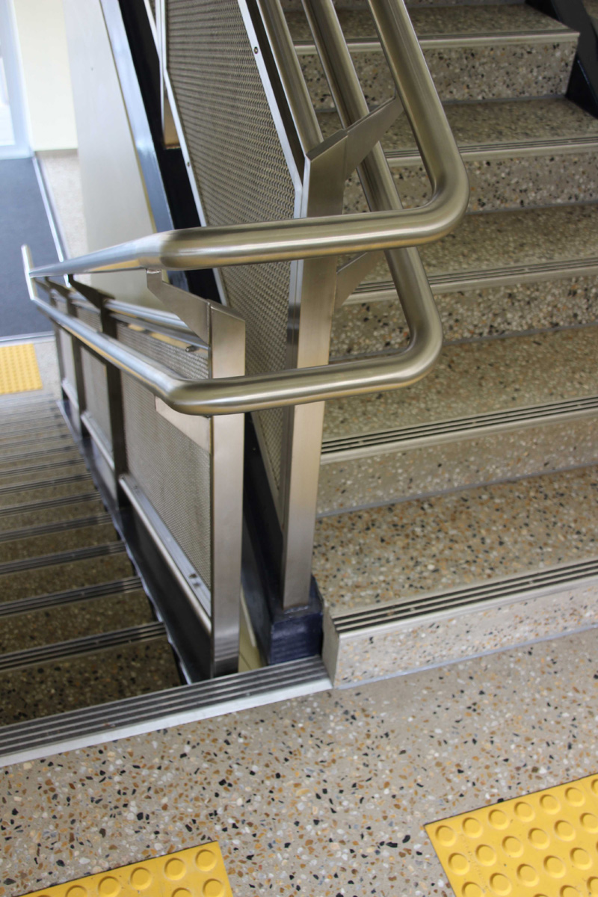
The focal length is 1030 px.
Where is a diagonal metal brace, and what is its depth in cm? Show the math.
Location: (354, 274)
Opposite edges: (334, 310), (374, 251)
Size in the image = √((374 - 334)² + (310 - 251)²) = 71 px
Actual size ≈ 14.0 cm
Distance = focal length × actual size / size in the image = 1030 × 14.0 / 71 = 203.1 cm
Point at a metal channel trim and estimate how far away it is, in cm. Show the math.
Location: (457, 40)
Opposite edges: (295, 48), (578, 35)
Size in the image = √((578 - 295)² + (48 - 35)²) = 283 px
Actual size ≈ 85.5 cm
Distance = focal length × actual size / size in the image = 1030 × 85.5 / 283 = 311.2 cm
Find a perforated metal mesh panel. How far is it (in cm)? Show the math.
Location: (170, 453)
Opposite edges: (140, 333), (209, 586)
Size in the image = √((209 - 140)² + (586 - 333)²) = 262 px
Actual size ≈ 66.8 cm
Distance = focal length × actual size / size in the image = 1030 × 66.8 / 262 = 262.6 cm
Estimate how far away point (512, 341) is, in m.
2.96
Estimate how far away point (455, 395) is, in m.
2.73
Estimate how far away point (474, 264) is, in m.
2.86
